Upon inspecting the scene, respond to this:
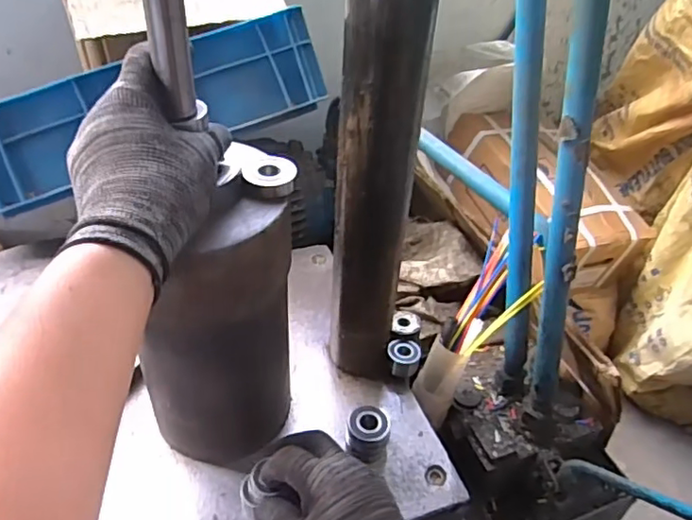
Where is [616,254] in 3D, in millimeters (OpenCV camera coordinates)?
(482, -9, 1044)

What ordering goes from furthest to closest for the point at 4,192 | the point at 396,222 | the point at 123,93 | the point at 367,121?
the point at 4,192
the point at 396,222
the point at 367,121
the point at 123,93

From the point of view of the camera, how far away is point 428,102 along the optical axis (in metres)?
1.189

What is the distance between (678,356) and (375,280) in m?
0.647

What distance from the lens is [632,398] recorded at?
115.6 centimetres

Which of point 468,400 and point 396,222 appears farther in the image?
point 468,400

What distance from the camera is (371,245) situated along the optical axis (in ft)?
1.747

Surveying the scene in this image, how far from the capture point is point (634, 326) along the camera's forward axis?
110.1 cm

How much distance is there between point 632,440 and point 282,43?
0.892m

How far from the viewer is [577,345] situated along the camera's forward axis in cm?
69.4

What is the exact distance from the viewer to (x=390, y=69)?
1.378 ft

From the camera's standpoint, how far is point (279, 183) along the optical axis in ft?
1.390

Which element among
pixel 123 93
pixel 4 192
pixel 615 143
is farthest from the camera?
pixel 615 143

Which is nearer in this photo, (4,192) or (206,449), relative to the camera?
(206,449)

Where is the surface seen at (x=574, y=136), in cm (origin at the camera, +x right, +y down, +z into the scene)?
(18.9, -10.2, 48.4)

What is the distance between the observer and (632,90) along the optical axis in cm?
117.1

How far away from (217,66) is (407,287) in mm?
377

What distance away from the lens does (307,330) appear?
26.35 inches

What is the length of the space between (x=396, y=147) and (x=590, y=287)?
765mm

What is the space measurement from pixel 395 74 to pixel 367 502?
30.9cm

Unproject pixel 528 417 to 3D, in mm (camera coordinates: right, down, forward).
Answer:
(211, 182, 679)

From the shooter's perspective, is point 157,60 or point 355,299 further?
point 355,299

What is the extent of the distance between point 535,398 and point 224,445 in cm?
34.4
